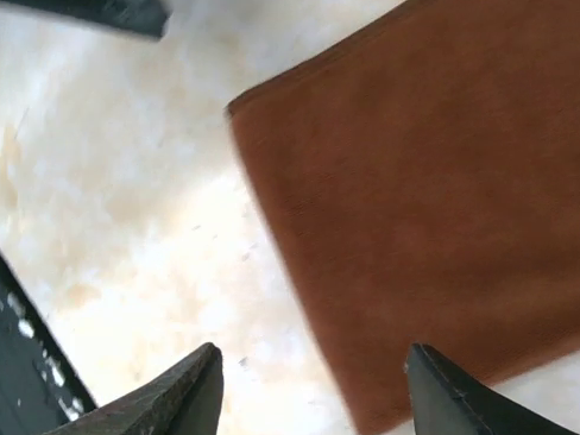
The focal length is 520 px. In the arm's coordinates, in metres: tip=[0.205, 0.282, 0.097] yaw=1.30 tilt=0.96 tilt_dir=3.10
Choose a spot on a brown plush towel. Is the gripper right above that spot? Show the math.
Brown plush towel: pixel (540, 163)
Spot straight below the gripper: (374, 340)
Offset right in the image ≈ 0.067 m
Offset up in the image ≈ 0.070 m
Image right, in the arm's axes = (cos(yaw), sin(yaw)) = (cos(1.30), sin(1.30)) = (0.267, 0.964)
Image up, in the arm's axes = (-sin(yaw), cos(yaw)) = (-0.964, 0.267)
Move = offset right × image right + offset up × image up = 0.067 × (0.267, 0.964) + 0.070 × (-0.964, 0.267) = (-0.050, 0.083) m
New position = tip + move = (0.205, 0.282) + (-0.050, 0.083) = (0.155, 0.365) m
Length of the move = √((-0.050)² + 0.083²) = 0.097 m
Lined up (within 0.02 m)? 0.097 ≥ 0.02, so no
